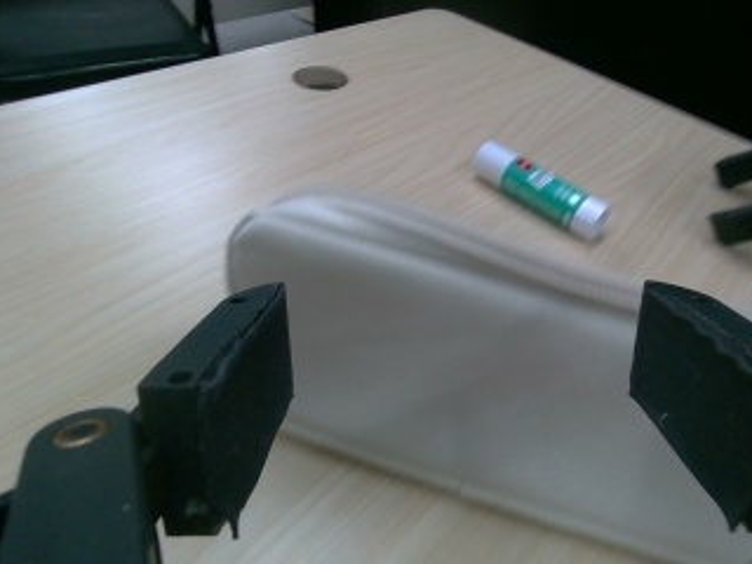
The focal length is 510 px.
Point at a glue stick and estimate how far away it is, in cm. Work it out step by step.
Position in the image: (541, 189)
Endpoints: (476, 157), (604, 226)
Size in the image = √((604 − 476)² + (226 − 157)²) = 145 px
True size ≈ 9.8 cm
Distance from the camera = focal length × true size / size in the image = 510 × 9.8 / 145 = 34.5 cm
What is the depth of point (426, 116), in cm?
42.9
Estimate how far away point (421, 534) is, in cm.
19.9
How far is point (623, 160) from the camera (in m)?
0.416
